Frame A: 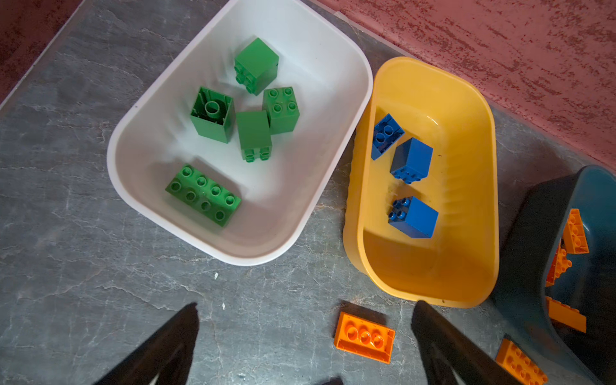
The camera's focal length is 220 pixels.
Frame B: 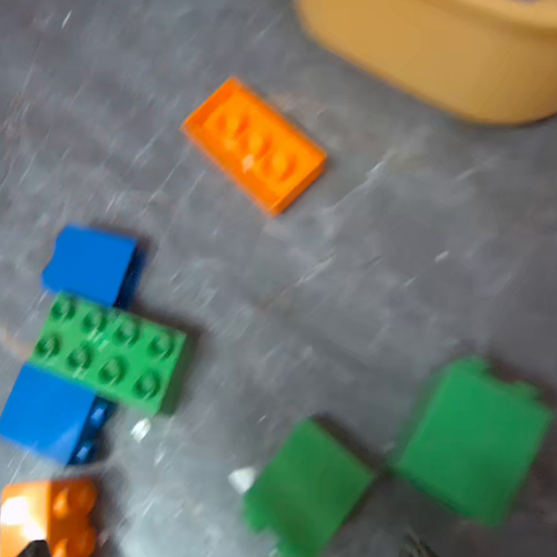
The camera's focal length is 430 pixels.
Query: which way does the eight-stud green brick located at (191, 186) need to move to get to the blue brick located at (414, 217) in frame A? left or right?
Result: right
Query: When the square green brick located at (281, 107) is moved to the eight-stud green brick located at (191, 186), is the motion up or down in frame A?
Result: down
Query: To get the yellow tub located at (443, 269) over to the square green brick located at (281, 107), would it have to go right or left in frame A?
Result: left
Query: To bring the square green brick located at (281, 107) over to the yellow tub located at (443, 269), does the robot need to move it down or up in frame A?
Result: down
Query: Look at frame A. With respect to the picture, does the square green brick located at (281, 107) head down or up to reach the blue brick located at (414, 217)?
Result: down
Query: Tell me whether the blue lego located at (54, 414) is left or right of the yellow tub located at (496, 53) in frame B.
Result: left
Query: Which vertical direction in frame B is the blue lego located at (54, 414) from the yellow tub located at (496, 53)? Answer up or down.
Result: down
